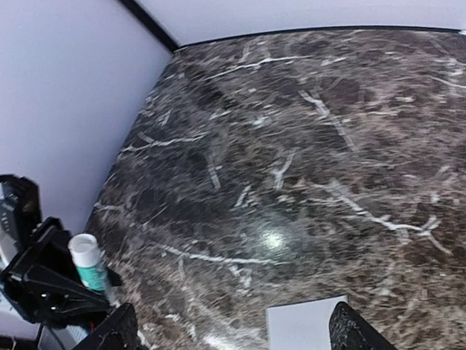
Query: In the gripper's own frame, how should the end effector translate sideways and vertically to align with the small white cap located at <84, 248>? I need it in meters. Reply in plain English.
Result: To line the gripper up with the small white cap located at <84, 248> in its own frame, it should move 0.115 m to the left and 0.051 m down.
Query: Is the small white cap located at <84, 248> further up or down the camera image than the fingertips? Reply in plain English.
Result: The small white cap located at <84, 248> is further up in the camera image.
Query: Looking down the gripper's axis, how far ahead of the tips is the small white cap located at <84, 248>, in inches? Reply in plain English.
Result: For the fingertips to be even with the small white cap located at <84, 248>, the arm must advance 3.6 in.
